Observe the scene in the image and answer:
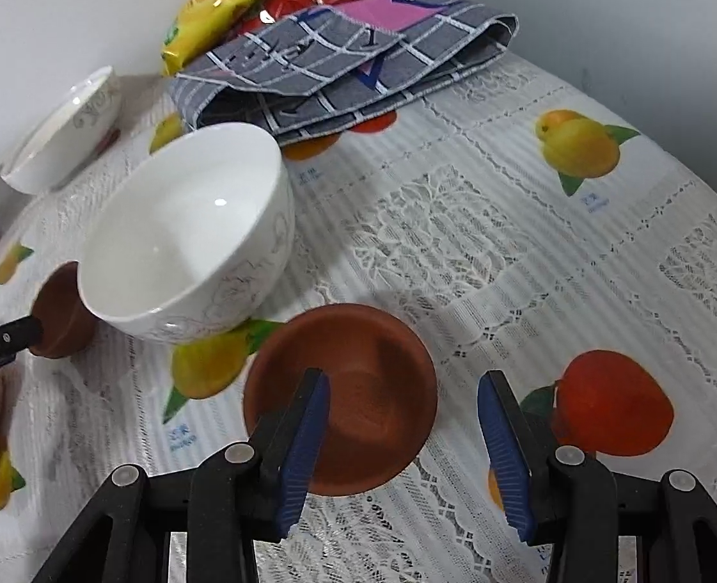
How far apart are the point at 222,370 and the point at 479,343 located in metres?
0.12

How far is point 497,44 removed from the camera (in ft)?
0.78

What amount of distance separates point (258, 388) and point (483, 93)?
244mm

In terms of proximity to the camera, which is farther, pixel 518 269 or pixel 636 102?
pixel 636 102

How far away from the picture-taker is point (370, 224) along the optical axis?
210mm

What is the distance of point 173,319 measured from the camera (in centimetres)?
14.5

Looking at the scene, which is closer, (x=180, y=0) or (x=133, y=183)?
(x=133, y=183)

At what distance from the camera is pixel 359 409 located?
14.6 centimetres

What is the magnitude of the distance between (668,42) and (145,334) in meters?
0.44

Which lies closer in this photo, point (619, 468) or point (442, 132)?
point (619, 468)

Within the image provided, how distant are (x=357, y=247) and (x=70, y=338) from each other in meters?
0.19

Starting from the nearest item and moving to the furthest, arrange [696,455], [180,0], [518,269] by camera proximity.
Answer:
[696,455]
[518,269]
[180,0]

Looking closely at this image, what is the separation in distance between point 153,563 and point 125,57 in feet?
1.98

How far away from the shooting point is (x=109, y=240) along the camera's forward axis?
0.619 ft

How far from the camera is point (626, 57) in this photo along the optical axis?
0.888ft

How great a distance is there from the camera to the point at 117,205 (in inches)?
7.69

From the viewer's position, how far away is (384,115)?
0.838 ft

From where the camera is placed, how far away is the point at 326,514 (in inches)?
5.59

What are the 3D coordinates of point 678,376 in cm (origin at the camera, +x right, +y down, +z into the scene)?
(13.5, 3.8, 12.4)

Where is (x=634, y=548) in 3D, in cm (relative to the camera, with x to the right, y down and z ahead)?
(10.3, 10.2, 10.0)

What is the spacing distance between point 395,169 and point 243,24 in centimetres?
31.9

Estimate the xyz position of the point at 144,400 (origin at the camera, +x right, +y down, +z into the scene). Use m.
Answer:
(-0.120, 0.060, 0.190)

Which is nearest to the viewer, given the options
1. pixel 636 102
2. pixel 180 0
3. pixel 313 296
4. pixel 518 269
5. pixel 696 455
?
pixel 696 455
